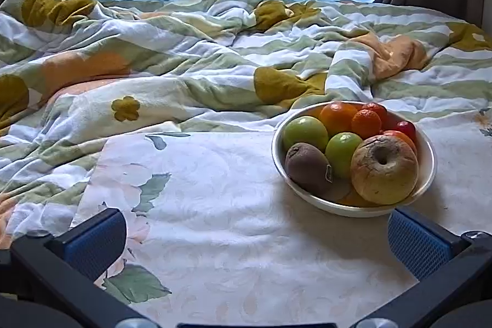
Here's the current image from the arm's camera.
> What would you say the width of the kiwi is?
59 mm
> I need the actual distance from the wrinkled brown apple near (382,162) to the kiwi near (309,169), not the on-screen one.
77 mm
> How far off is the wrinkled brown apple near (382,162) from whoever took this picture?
397 mm
